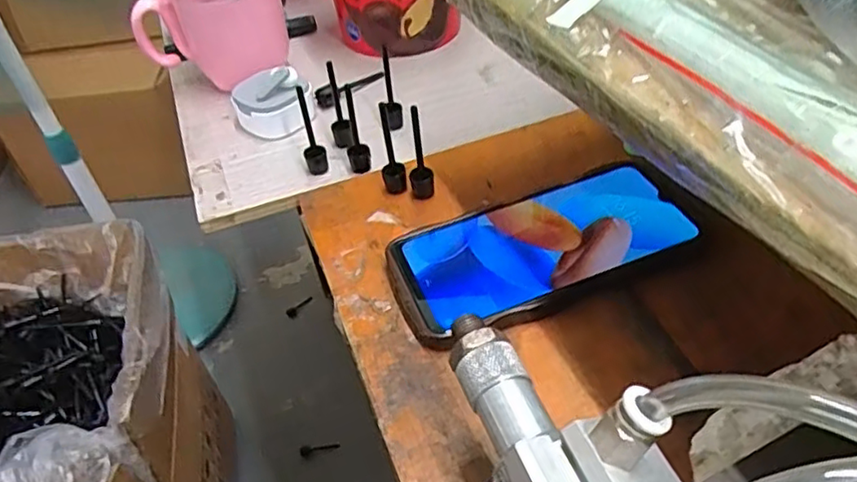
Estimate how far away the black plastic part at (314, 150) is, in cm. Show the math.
Edges: (295, 87), (324, 174)
Real size parallel to the image plane ≈ 6.0 cm
Size in pixels = √((324 - 295)² + (174 - 87)²) = 92 px
Focal length ≈ 640 px
Depth = focal length · real size / size in pixels = 640 · 6.0 / 92 = 41.7 cm
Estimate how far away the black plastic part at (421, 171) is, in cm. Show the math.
Edges: (415, 105), (422, 200)
Real size parallel to the image plane ≈ 5.7 cm
Size in pixels = √((422 - 415)² + (200 - 105)²) = 95 px
Depth = focal length · real size / size in pixels = 640 · 5.7 / 95 = 38.4 cm
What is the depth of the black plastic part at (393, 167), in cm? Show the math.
Edges: (385, 104), (390, 194)
Real size parallel to the image plane ≈ 5.6 cm
Size in pixels = √((390 - 385)² + (194 - 104)²) = 90 px
Depth = focal length · real size / size in pixels = 640 · 5.6 / 90 = 39.8 cm
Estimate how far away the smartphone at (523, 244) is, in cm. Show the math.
Edges: (399, 304), (682, 210)
Real size parallel to the image plane ≈ 16.5 cm
Size in pixels = √((682 - 399)² + (304 - 210)²) = 298 px
Depth = focal length · real size / size in pixels = 640 · 16.5 / 298 = 35.4 cm
